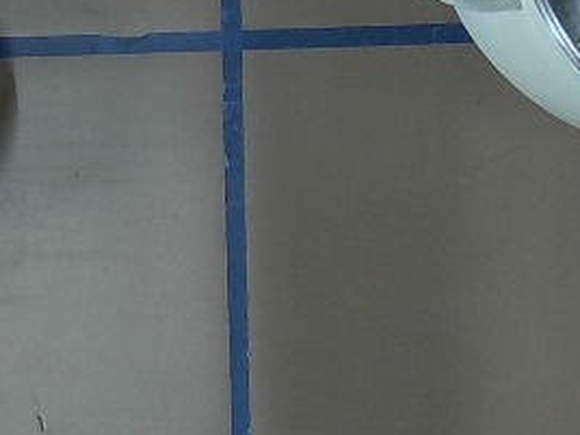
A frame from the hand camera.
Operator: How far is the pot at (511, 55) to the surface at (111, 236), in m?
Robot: distance from the pot at (511, 55) to the surface at (111, 236) is roughly 0.212 m
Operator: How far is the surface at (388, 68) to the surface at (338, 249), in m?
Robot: distance from the surface at (388, 68) to the surface at (338, 249) is roughly 0.094 m
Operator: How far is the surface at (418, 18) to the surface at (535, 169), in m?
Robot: distance from the surface at (418, 18) to the surface at (535, 169) is roughly 0.095 m
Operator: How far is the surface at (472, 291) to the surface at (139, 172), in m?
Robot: distance from the surface at (472, 291) to the surface at (139, 172) is roughly 0.177 m
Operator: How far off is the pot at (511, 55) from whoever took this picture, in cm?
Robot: The pot at (511, 55) lies at roughly 42.4 cm from the camera.
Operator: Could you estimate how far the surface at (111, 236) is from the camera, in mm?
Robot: The surface at (111, 236) appears at a camera distance of 500 mm.
